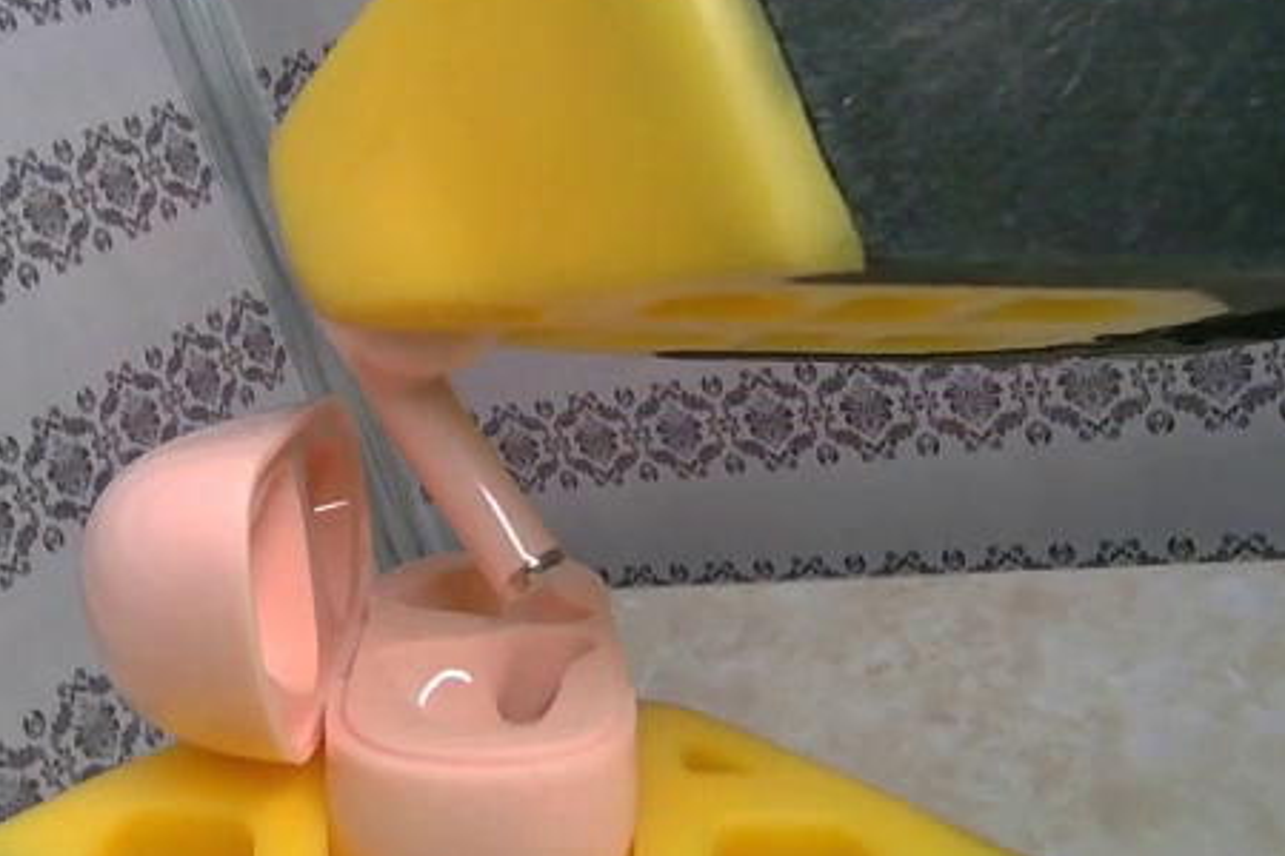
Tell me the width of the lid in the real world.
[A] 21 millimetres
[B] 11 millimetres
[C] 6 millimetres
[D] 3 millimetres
[A] 21 millimetres

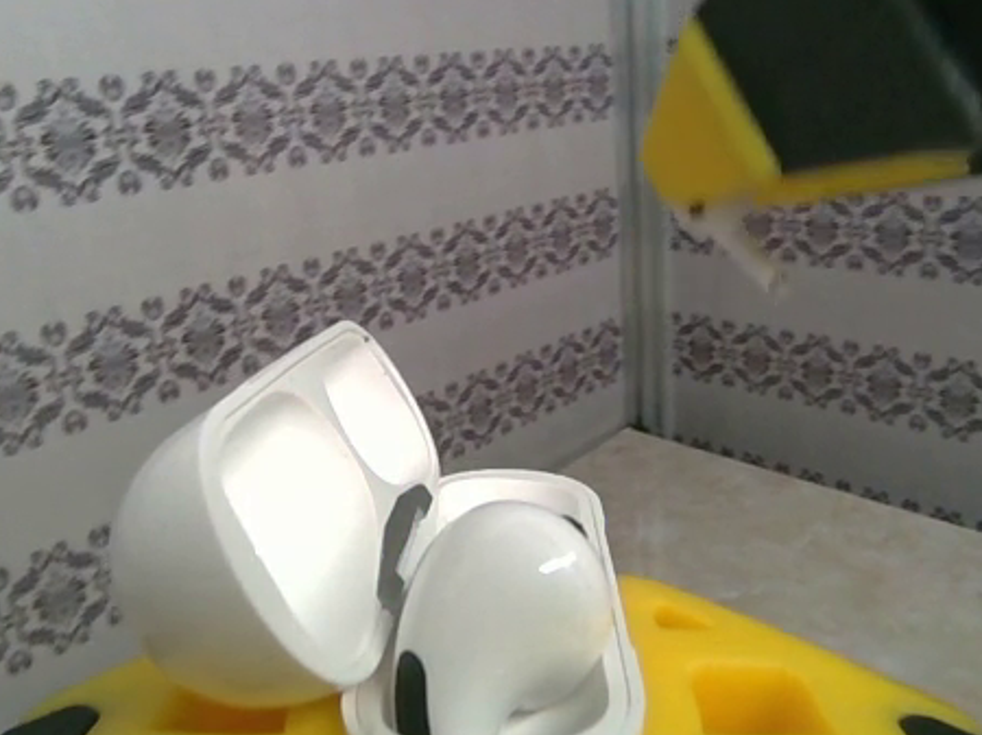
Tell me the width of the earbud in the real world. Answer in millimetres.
15 millimetres.

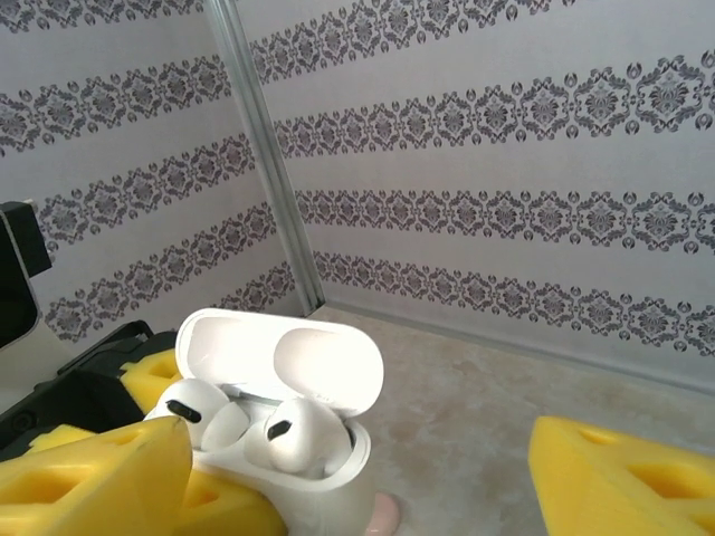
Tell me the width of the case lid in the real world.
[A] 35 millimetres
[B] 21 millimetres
[B] 21 millimetres

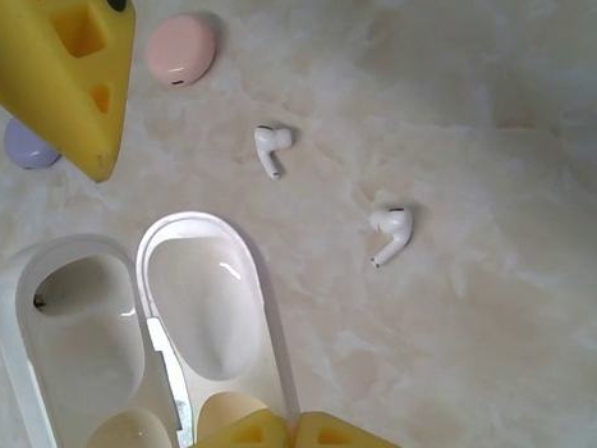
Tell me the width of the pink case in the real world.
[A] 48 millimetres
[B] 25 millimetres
[A] 48 millimetres

